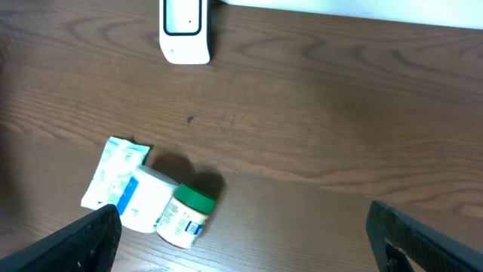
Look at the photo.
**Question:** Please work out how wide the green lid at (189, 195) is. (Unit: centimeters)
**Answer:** 2.8 centimeters.

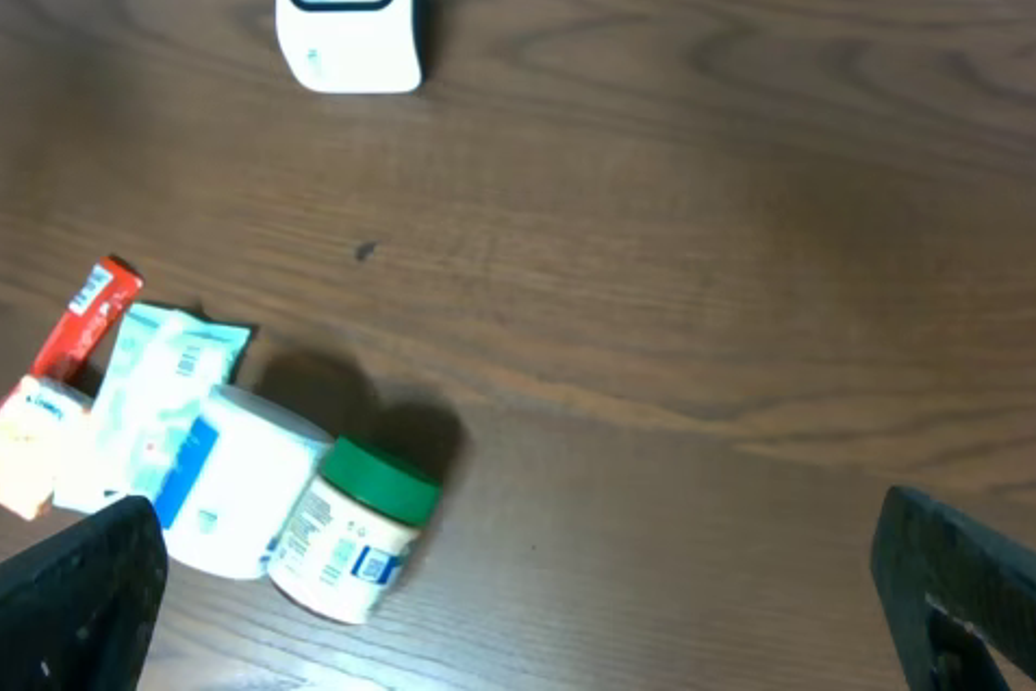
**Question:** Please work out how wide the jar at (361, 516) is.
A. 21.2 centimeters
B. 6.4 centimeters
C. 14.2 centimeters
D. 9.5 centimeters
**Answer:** B. 6.4 centimeters

